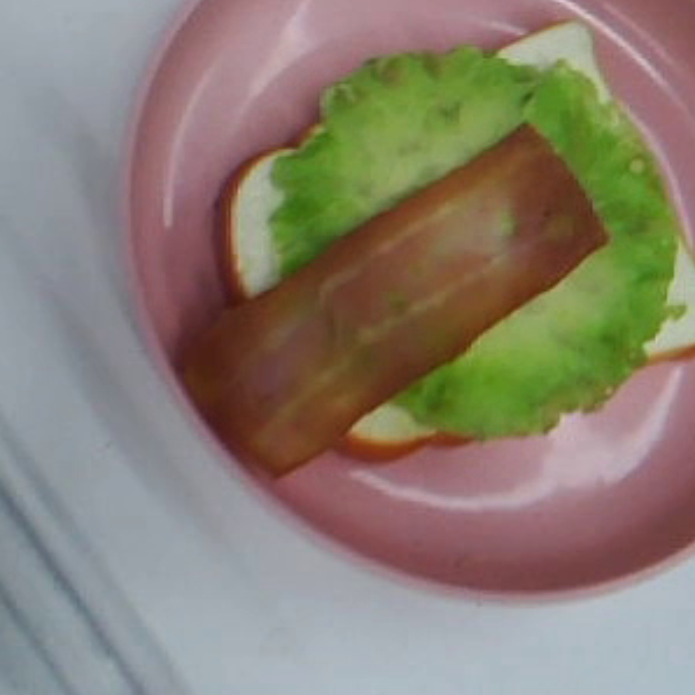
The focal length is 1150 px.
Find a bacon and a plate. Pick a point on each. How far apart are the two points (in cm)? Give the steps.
Bacon: at (299, 360), depth: about 30.1 cm
Plate: at (591, 504), depth: about 33.6 cm
Difference in the image plane: about 9.5 cm
Depth difference = 33.6 - 30.1 = 3.5 cm
Distance = sqrt(difference in the image plane^2 + depth difference^2) = sqrt(9.5^2 + 3.5^2) = 10.1 cm
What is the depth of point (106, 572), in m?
0.311
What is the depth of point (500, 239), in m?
0.315
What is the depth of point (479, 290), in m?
0.311
